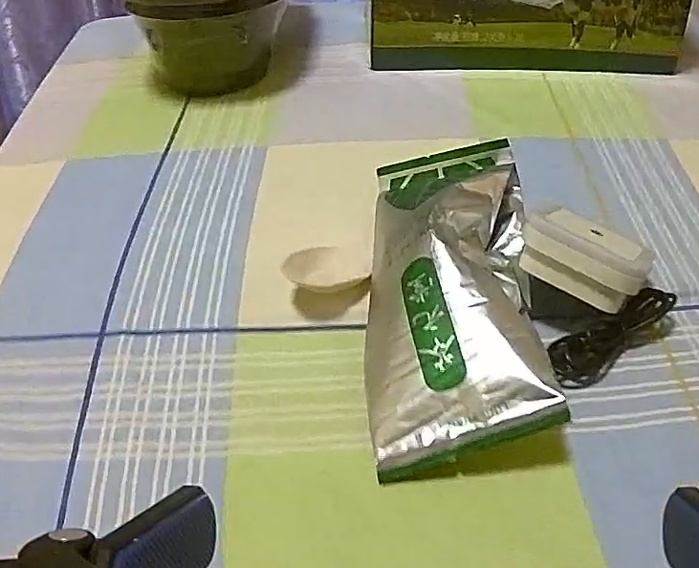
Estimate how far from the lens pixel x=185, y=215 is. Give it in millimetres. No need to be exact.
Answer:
Estimated at 422mm.
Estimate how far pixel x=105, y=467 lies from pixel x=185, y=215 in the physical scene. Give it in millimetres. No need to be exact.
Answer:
Estimated: 177mm.
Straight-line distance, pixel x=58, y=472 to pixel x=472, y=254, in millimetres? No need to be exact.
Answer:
It comes to 212mm.
